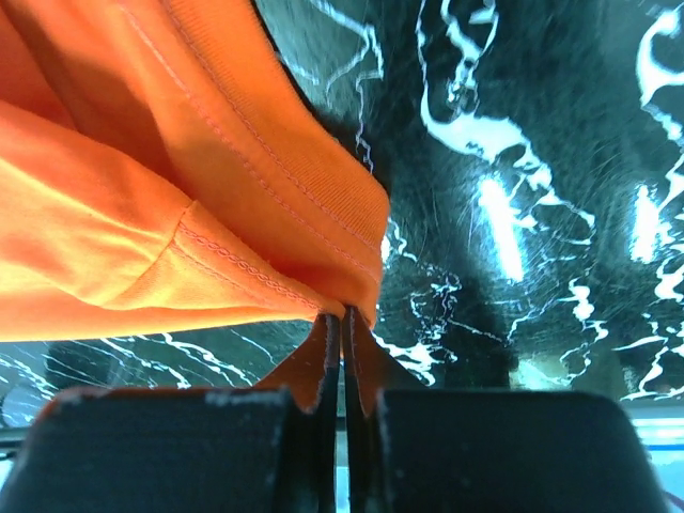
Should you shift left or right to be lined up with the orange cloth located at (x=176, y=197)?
left

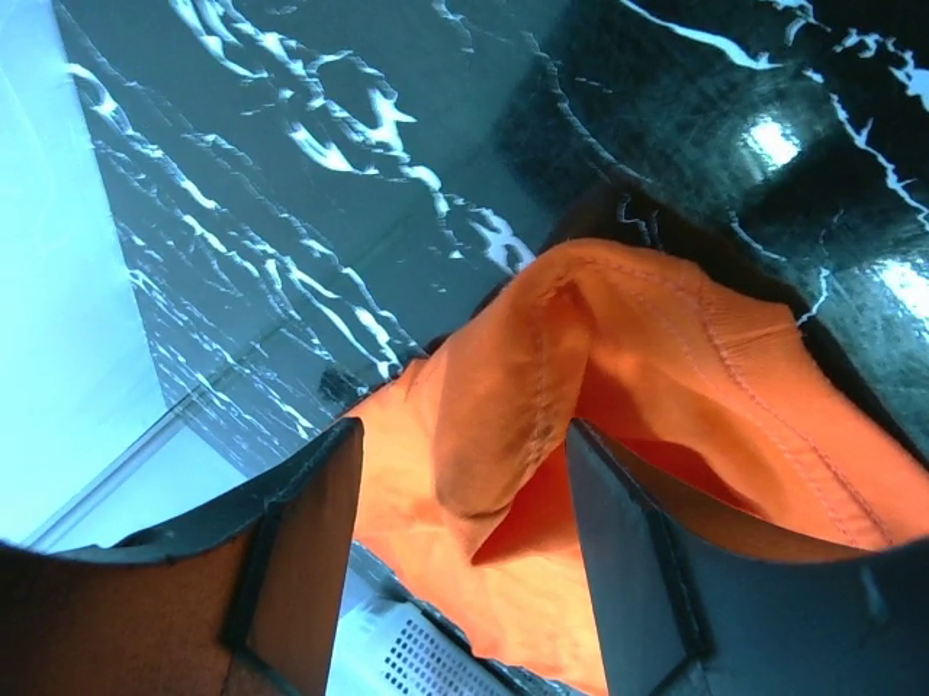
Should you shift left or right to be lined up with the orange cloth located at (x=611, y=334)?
right

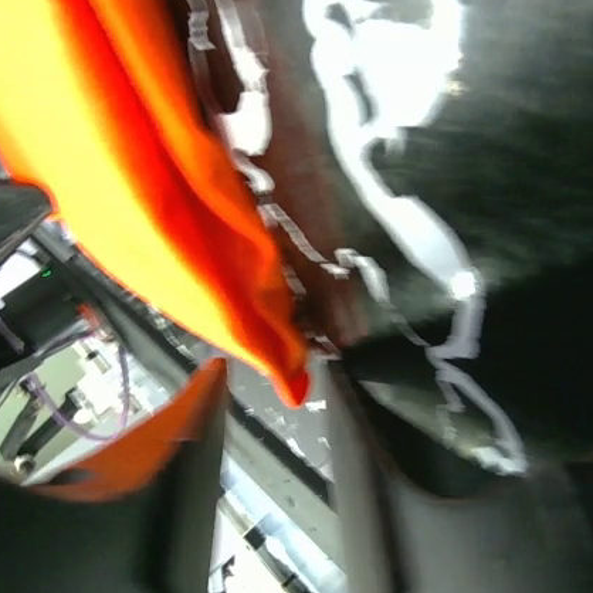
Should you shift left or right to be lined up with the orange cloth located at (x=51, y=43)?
left

